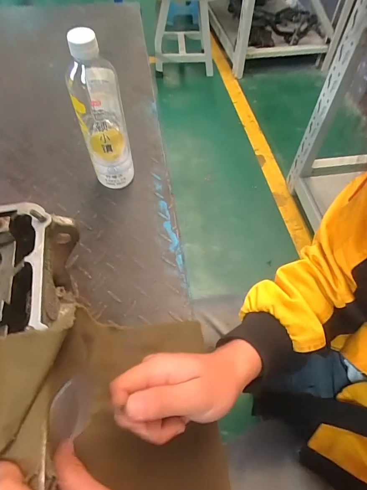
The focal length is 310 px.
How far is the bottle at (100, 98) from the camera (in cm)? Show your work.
Edge pixels: (77, 27), (121, 188)
Physical size ≈ 22.8 cm
Size in the image = √((121 - 77)² + (188 - 27)²) = 167 px
Distance = focal length · physical size / size in the image = 310 · 22.8 / 167 = 42.3 cm
